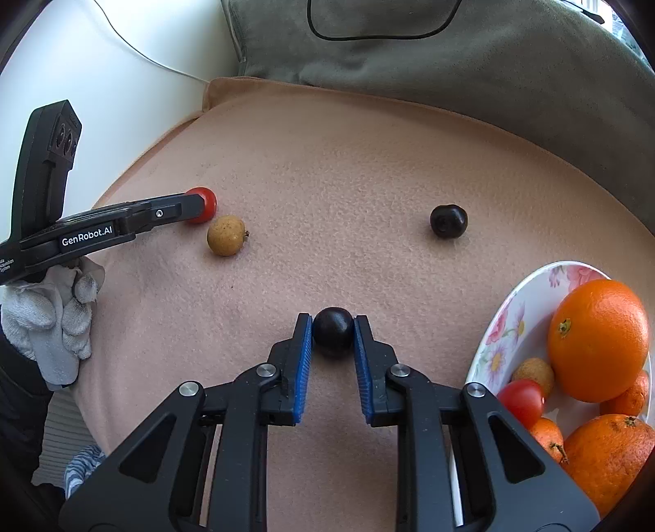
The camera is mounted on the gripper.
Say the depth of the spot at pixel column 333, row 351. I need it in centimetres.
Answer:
12 centimetres
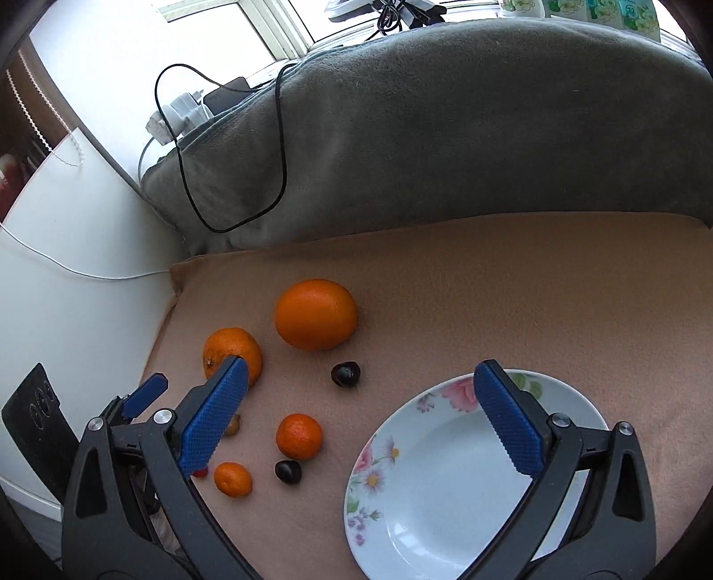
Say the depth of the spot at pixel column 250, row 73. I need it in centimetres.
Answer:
63 centimetres
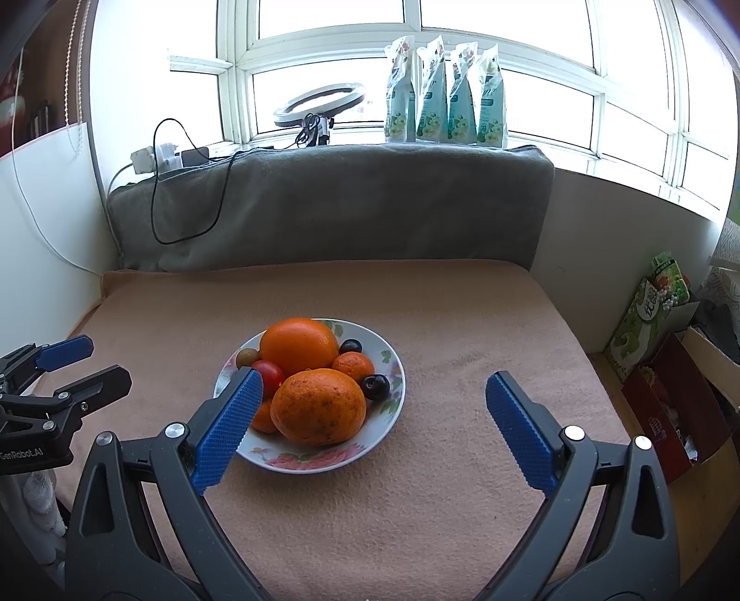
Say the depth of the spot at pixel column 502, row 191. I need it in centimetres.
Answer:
37 centimetres
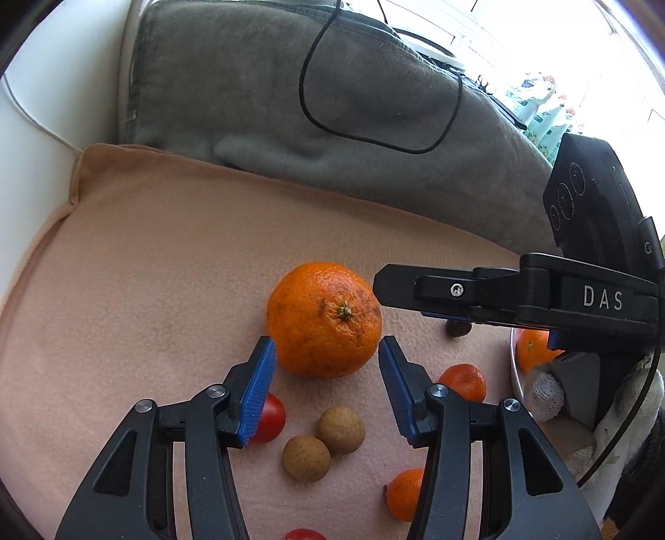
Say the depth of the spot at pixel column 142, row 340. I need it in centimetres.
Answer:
13 centimetres
